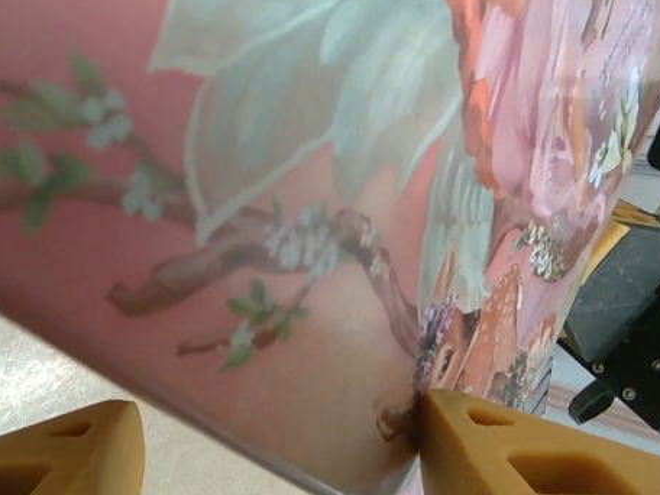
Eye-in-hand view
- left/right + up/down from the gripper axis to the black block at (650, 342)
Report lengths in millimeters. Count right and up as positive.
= 143, -64
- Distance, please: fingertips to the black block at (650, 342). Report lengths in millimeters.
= 185
